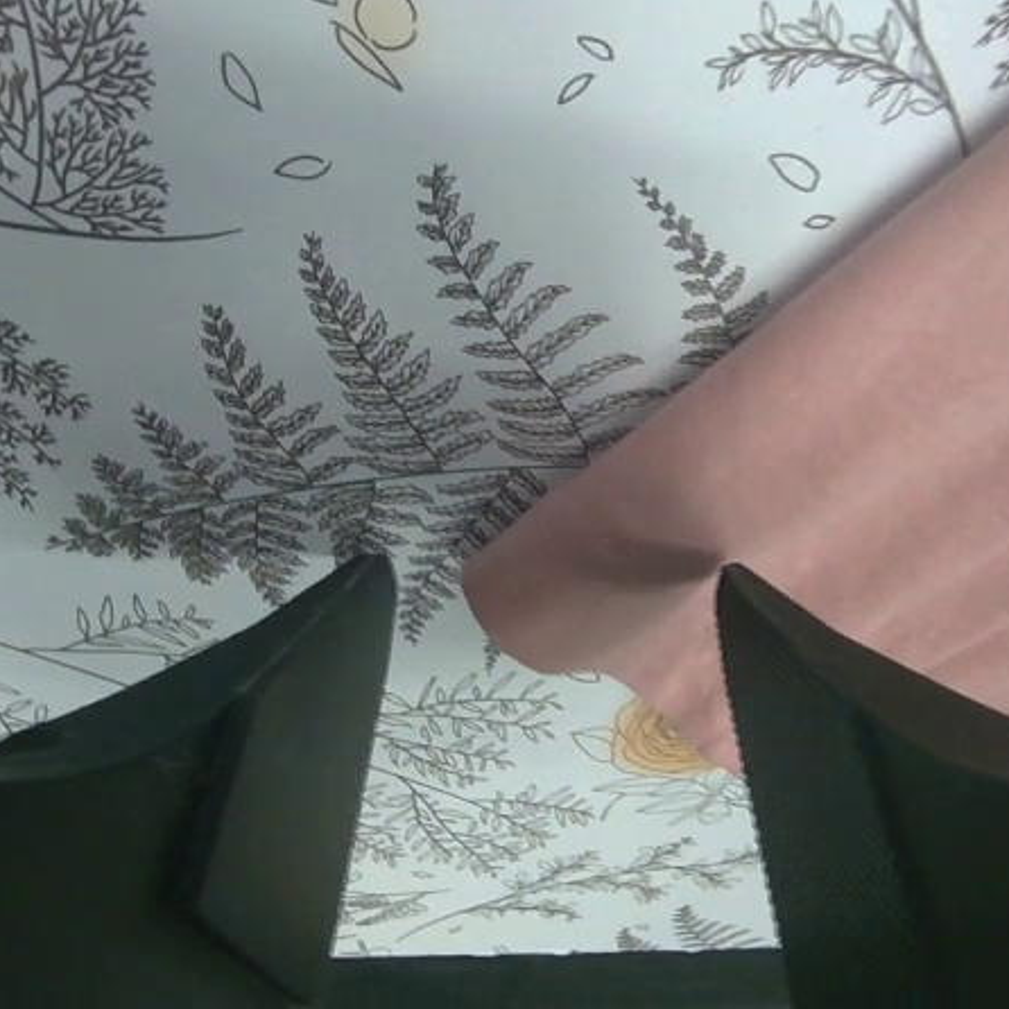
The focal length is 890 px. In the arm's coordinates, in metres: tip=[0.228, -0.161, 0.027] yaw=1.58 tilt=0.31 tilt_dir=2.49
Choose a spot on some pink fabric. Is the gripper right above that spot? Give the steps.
Pink fabric: pixel (1003, 449)
Spot straight below the gripper: (544, 572)
Error right in the image ≈ 0.078 m
Error up in the image ≈ 0.019 m
Image right, in the arm's axes = (cos(yaw), sin(yaw)) = (cos(1.58), sin(1.58)) = (-0.009, 1.000)
Image up, in the arm's axes = (-sin(yaw), cos(yaw)) = (-1.000, -0.009)
Move = error right × image right + error up × image up = 0.078 × (-0.009, 1.000) + 0.019 × (-1.000, -0.009) = (-0.020, 0.078) m
New position = tip + move = (0.228, -0.161) + (-0.020, 0.078) = (0.208, -0.083) m
Length of the move = √((-0.020)² + 0.078²) = 0.081 m
Lined up (within 0.02 m)? 0.081 ≥ 0.02, so no
